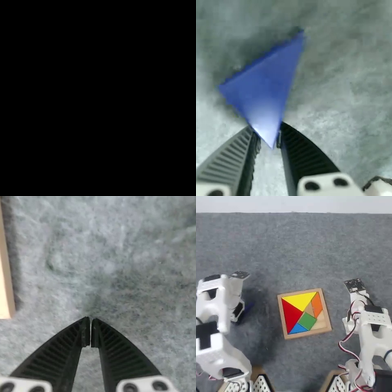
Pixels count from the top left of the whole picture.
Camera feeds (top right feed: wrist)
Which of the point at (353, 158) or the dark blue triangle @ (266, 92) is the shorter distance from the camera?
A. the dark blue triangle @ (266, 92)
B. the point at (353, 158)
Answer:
A
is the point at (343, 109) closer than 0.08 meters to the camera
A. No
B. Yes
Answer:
A
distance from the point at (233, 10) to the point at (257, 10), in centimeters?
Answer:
1.1 centimeters
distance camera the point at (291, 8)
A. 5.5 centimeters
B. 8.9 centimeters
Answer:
B
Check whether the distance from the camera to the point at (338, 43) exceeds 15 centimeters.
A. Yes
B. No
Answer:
B
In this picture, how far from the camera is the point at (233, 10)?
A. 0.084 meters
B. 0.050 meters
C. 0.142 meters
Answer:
A
